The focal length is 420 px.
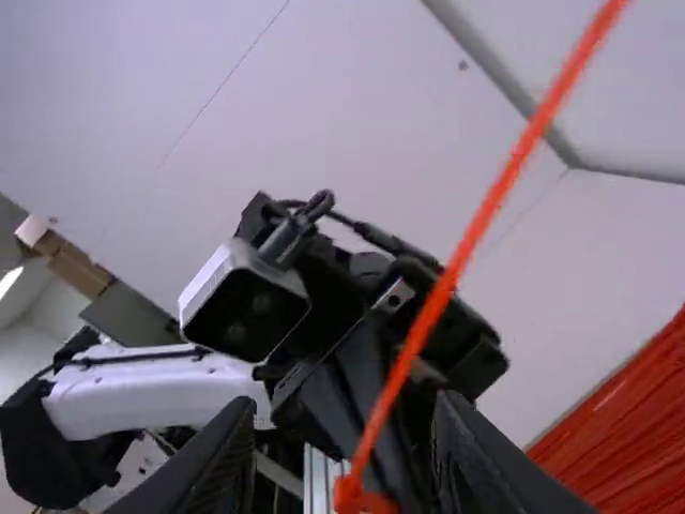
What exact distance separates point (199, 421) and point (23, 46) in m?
0.753

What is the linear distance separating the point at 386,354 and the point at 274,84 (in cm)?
70.1

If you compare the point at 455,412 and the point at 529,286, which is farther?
the point at 529,286

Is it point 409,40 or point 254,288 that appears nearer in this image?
point 254,288

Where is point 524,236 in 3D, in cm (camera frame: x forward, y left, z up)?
(81.2, -35.1, 5.0)

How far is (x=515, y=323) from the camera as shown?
2.199 ft

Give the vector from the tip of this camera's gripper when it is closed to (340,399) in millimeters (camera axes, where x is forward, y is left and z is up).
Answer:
(71, 2, -20)

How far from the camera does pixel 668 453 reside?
385 millimetres

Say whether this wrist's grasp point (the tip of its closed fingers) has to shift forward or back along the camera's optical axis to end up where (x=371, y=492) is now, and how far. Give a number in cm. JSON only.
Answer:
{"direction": "forward", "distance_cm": 3.9}

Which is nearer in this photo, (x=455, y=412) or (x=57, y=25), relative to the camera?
(x=455, y=412)

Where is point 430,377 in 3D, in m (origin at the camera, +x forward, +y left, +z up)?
(0.181, -0.037, -0.050)

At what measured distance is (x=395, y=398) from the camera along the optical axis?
153 millimetres

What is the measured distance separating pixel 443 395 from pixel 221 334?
109 millimetres

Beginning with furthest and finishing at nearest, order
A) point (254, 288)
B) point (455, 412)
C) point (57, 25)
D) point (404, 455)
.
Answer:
1. point (57, 25)
2. point (254, 288)
3. point (404, 455)
4. point (455, 412)

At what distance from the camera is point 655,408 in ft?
1.369

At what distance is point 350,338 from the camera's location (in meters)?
0.180

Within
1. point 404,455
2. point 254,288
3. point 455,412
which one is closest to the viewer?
point 455,412

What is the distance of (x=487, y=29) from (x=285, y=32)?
0.350 metres

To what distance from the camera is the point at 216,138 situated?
2.529 ft

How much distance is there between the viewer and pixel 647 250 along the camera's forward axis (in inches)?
22.30

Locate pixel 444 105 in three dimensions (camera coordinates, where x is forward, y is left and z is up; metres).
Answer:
(0.793, -0.191, 0.297)

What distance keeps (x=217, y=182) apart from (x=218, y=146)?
0.220ft

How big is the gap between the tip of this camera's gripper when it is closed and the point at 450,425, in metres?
0.024

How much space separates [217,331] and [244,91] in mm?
682

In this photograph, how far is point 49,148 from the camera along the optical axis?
2.467ft

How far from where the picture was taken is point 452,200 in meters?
0.843

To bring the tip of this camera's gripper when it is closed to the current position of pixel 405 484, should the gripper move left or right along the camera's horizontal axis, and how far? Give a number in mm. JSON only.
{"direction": "right", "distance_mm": 18}
